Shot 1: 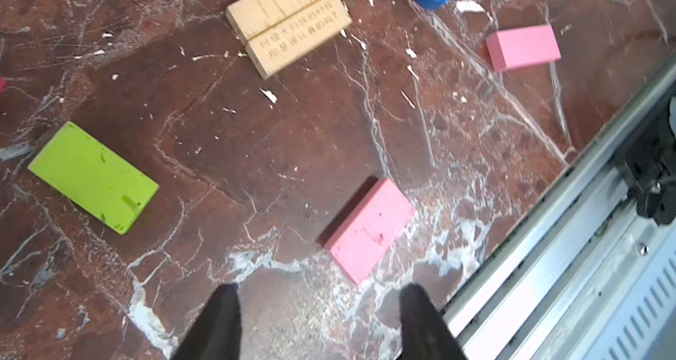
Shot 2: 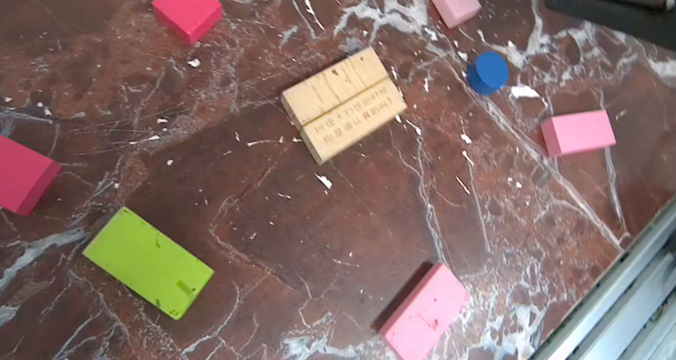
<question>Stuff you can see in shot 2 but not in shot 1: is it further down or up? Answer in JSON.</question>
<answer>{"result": "up"}</answer>
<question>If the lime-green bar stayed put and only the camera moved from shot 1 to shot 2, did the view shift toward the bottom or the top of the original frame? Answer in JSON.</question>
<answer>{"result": "the top"}</answer>
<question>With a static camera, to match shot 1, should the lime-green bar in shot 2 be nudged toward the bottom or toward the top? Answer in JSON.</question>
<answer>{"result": "toward the top"}</answer>
